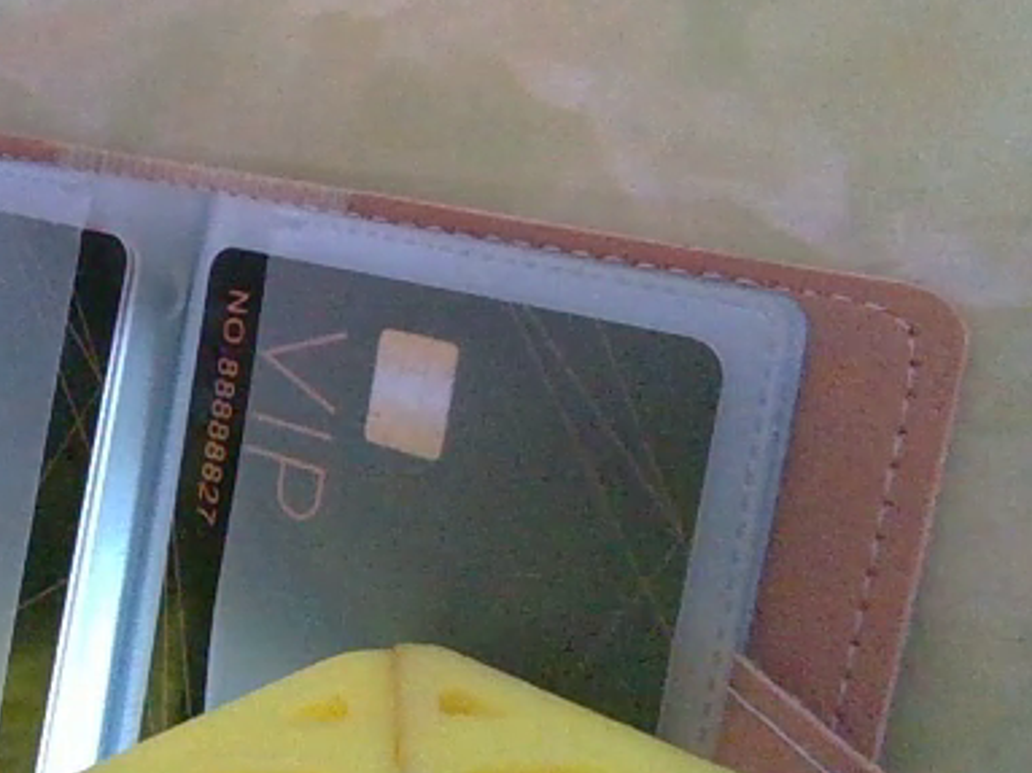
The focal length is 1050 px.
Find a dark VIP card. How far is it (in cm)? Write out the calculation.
Location: (467, 472)
Endpoints: (182, 489), (684, 580)
Size in pixels = √((684 - 182)² + (580 - 489)²) = 510 px
Actual size ≈ 5.2 cm
Depth = focal length · actual size / size in pixels = 1050 · 5.2 / 510 = 10.7 cm
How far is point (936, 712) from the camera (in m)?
0.086
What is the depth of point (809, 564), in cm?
9.1
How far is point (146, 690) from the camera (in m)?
0.114
